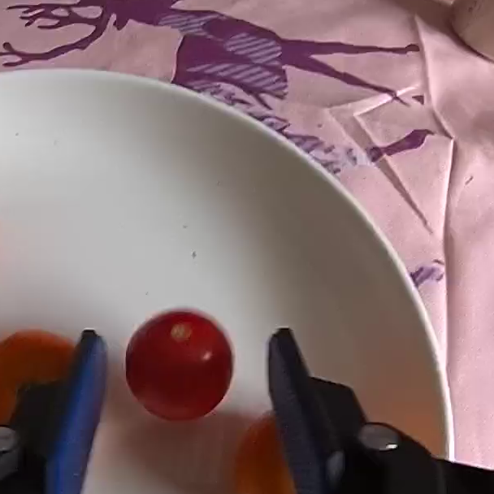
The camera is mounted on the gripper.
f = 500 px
Seen by the camera, which item is not farther right, the red tomato at (179, 364) or the small orange fruit at (15, 370)?
Answer: the small orange fruit
Pushing the small orange fruit at (15, 370) in a straight line until it touches the red tomato at (179, 364): which way does the small orange fruit at (15, 370) travel in the camera's view, left or right?
Answer: right
